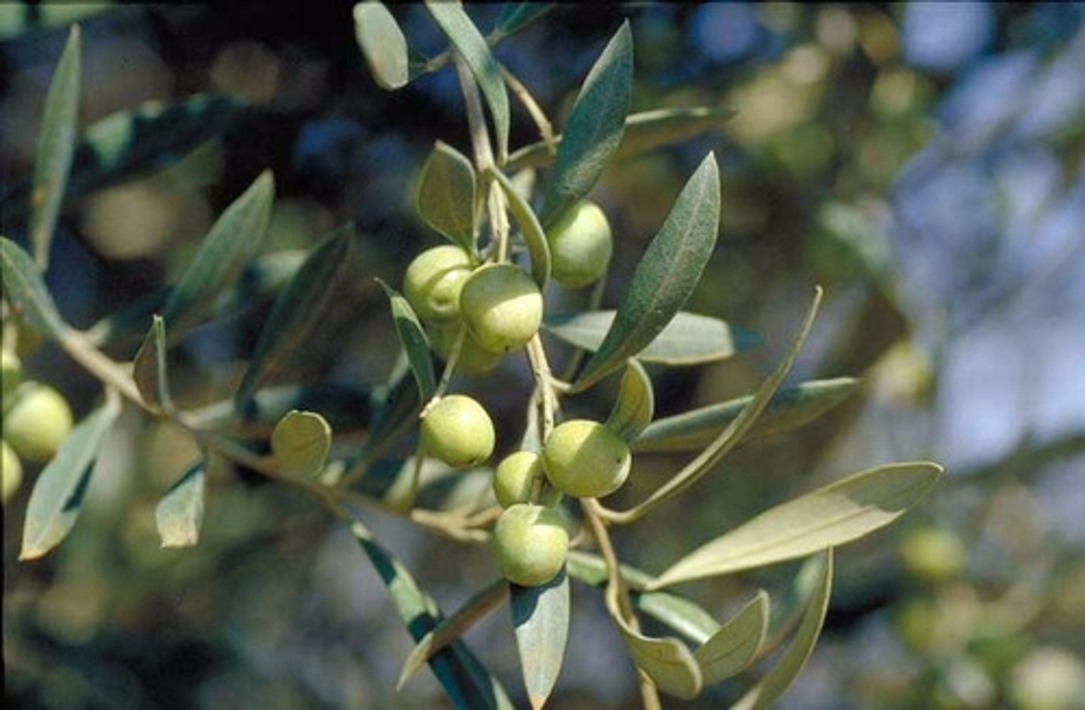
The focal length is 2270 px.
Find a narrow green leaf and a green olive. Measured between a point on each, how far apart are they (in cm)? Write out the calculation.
Narrow green leaf: pixel (810, 522), depth ≈ 44.6 cm
Green olive: pixel (586, 459), depth ≈ 40.3 cm
Offset across the image ≈ 4.7 cm
Depth offset = 44.6 − 40.3 = 4.3 cm
Total distance = √(offset across the image² + depth offset²) = √(4.7² + 4.3²) = 6.4 cm
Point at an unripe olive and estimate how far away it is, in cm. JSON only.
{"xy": [502, 307], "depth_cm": 41.1}
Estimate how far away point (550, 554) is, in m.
0.41
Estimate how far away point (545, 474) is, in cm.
41.6
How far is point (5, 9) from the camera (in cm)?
56.3
